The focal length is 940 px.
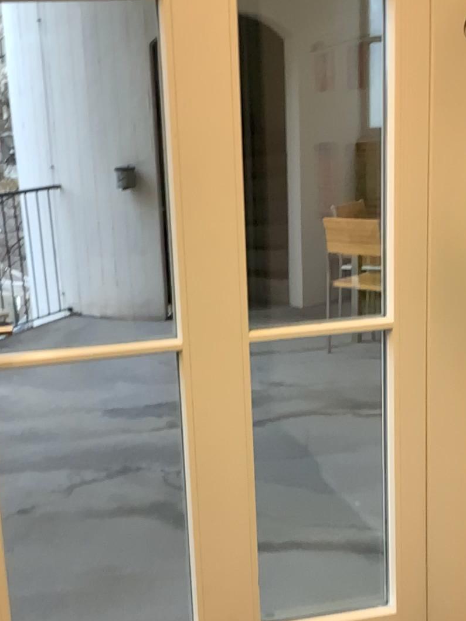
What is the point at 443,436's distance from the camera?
2.39 metres

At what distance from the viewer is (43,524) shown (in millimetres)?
3471

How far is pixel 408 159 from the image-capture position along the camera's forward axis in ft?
7.33

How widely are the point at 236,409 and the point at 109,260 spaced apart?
2475 mm

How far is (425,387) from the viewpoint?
2356 mm

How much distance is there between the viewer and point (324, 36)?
3389 millimetres

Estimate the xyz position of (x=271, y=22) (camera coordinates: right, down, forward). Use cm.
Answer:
(16, -123, 408)

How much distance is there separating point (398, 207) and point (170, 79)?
0.61m

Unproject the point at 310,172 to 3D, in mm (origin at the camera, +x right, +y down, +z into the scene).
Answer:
(287, -508, 3505)

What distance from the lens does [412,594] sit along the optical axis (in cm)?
246

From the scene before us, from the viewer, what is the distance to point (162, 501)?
12.0ft

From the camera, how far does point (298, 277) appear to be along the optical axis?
12.7ft

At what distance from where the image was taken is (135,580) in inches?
119

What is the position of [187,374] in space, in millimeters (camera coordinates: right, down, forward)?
(-106, 151, 2204)

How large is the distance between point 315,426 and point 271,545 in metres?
0.62
